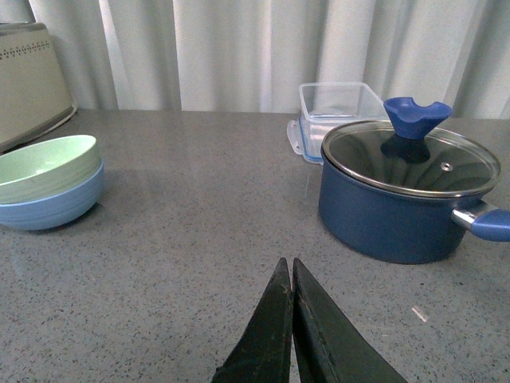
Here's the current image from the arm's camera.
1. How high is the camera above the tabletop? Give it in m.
0.228 m
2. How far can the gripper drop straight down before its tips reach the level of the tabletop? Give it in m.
0.155 m
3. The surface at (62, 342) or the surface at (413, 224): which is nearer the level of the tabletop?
the surface at (62, 342)
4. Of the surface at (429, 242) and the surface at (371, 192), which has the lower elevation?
the surface at (429, 242)
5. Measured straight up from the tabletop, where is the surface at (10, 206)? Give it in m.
0.056 m
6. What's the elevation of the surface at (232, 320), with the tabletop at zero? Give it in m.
0.000 m
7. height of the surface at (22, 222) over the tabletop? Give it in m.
0.033 m
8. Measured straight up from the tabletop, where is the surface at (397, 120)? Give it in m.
0.124 m
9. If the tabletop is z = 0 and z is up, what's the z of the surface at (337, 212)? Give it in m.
0.036 m
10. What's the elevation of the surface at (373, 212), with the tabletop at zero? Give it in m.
0.057 m
